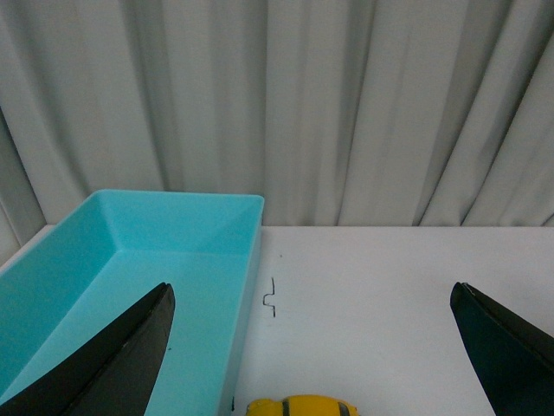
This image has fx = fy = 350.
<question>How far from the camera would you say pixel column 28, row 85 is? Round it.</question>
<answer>It's about 45 cm away.</answer>
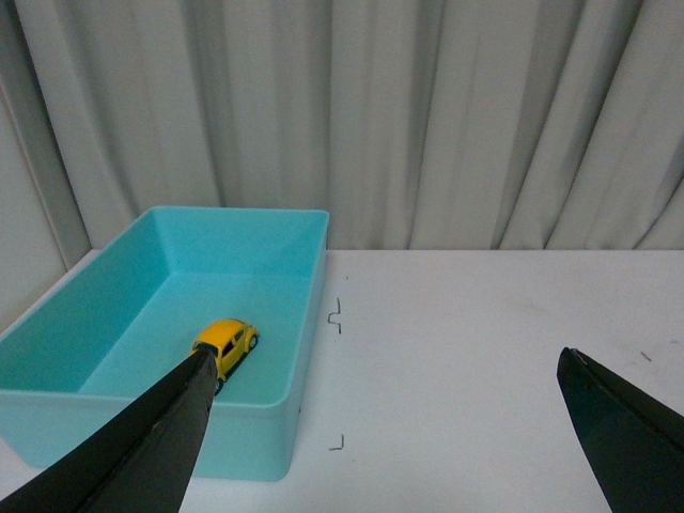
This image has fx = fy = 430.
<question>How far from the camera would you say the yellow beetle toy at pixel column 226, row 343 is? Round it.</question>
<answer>It's about 40 cm away.</answer>
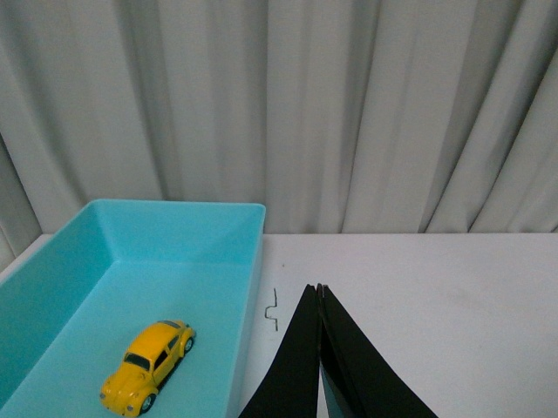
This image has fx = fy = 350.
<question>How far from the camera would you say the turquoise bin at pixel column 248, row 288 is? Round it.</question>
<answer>It's about 33 cm away.</answer>
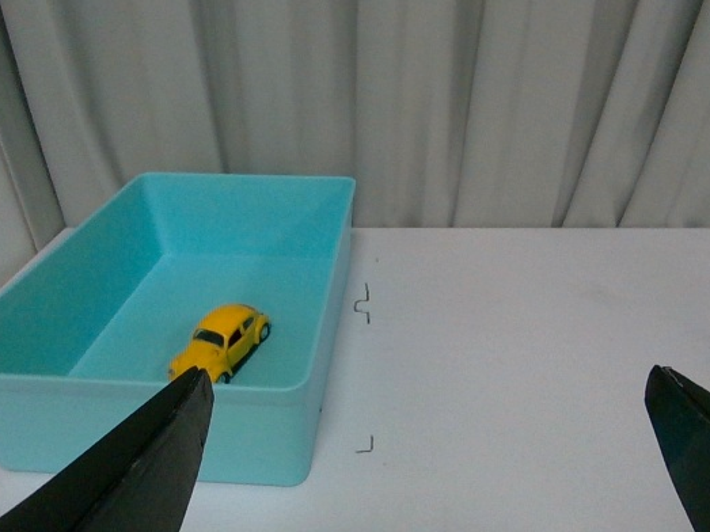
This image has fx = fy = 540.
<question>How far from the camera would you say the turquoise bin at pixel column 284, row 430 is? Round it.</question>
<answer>It's about 33 cm away.</answer>
